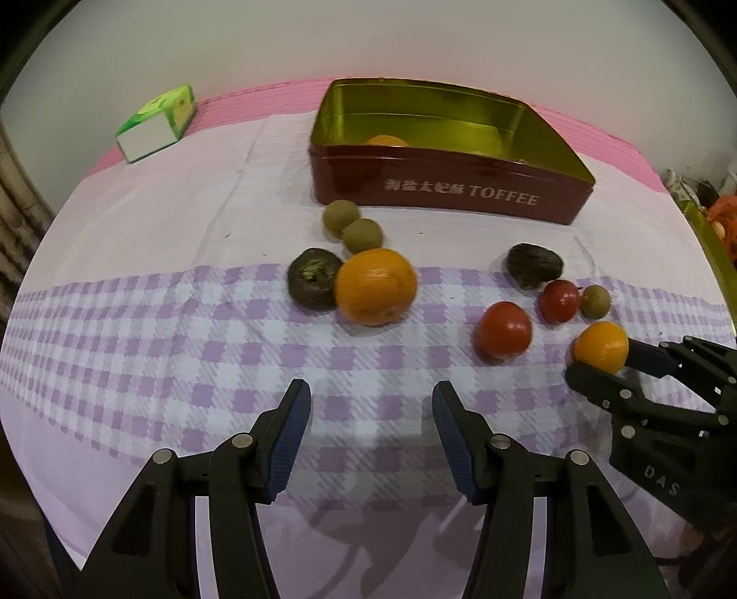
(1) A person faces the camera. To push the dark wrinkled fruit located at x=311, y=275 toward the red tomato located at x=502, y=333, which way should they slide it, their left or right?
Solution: left
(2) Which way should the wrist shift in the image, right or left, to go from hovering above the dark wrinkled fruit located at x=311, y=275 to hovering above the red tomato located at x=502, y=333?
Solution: right
